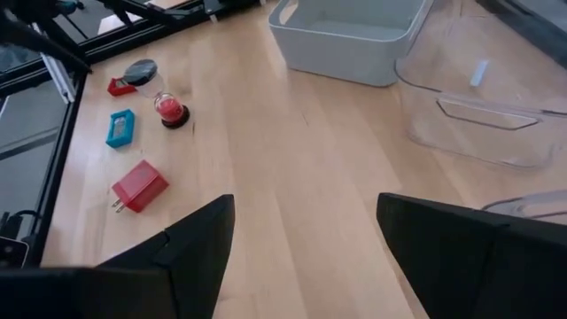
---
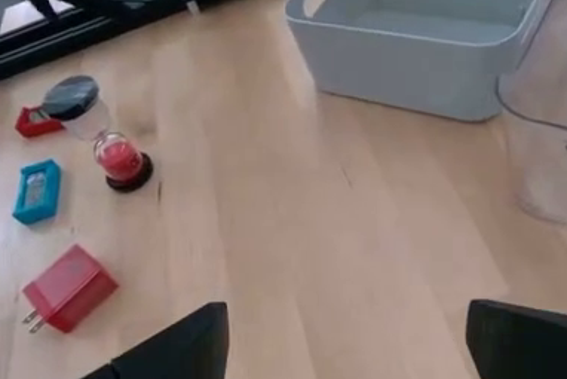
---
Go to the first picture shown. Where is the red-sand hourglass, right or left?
left
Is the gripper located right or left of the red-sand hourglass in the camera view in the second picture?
right
